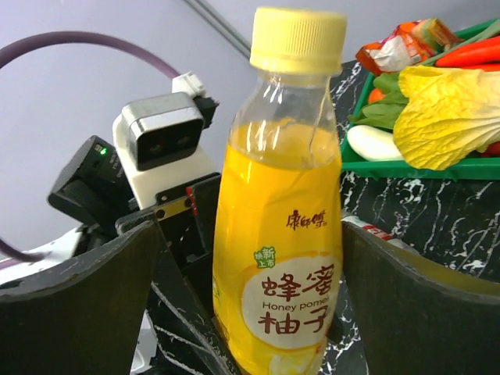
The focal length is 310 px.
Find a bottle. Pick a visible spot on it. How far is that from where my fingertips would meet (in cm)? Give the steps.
Where the fingertips would meet: at (249, 230), depth ~ 14.9 cm
Bottle: at (278, 240), depth ~ 11.3 cm
Forward = object depth - fingertip depth = 11.3 - 14.9 = -3.6 cm
Right of the fingertips ~ 1.1 cm
Down from the fingertips ~ -0.1 cm
Distance = sqrt(forward**2 + right**2 + down**2) = sqrt((-3.6)**2 + 1.1**2 + (-0.1)**2) = 3.8 cm
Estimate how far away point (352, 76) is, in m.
0.734
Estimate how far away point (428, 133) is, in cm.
35.0
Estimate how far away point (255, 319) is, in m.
0.133
